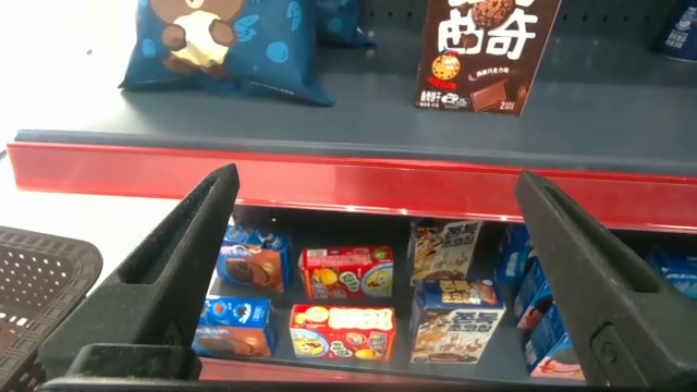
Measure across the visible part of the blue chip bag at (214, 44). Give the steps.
Actual size ≈ 14.2 cm
Endpoints: (137, 38), (315, 52)
Size in pixels = √((315 − 137)² + (52 − 38)²) = 179 px
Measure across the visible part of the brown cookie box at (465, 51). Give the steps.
Actual size ≈ 8.8 cm
Endpoints: (422, 49), (540, 57)
Size in pixels = √((540 − 422)² + (57 − 49)²) = 118 px
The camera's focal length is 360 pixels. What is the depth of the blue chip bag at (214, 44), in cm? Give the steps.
Distance = focal length × actual size ÷ size in pixels = 360 × 14.2 ÷ 179 = 28.6 cm
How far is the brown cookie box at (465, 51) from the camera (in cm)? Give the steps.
Distance = focal length × actual size ÷ size in pixels = 360 × 8.8 ÷ 118 = 26.8 cm
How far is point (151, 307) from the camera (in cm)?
7.2
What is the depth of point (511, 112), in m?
0.30
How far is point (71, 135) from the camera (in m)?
0.28
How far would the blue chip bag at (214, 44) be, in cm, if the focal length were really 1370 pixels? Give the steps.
Distance = focal length × actual size ÷ size in pixels = 1370 × 14.2 ÷ 179 = 108.7 cm
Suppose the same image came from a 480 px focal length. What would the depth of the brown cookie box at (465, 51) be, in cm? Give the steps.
Distance = focal length × actual size ÷ size in pixels = 480 × 8.8 ÷ 118 = 35.8 cm
